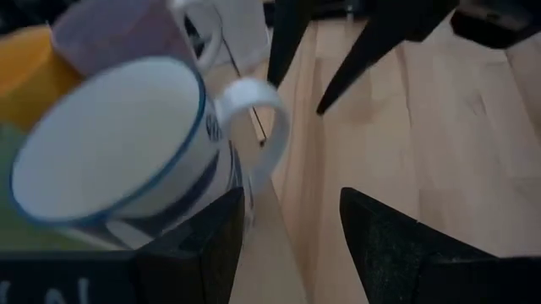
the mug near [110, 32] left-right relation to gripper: left
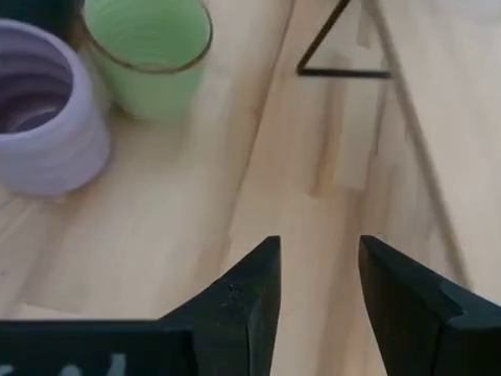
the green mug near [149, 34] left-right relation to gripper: left
